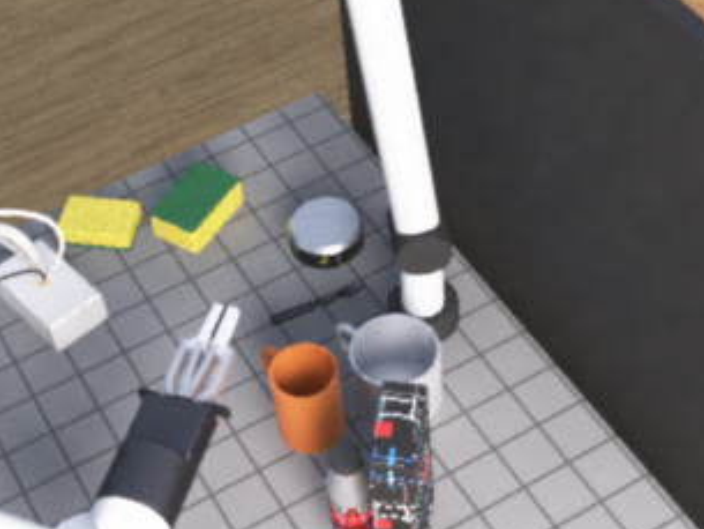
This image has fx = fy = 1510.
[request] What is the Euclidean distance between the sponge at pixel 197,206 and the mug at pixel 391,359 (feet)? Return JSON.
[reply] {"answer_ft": 1.0}
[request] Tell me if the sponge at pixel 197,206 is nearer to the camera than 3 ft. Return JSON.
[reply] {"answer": false}
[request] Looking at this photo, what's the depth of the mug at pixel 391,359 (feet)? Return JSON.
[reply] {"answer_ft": 5.2}
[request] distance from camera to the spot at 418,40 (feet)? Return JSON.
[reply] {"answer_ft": 5.4}
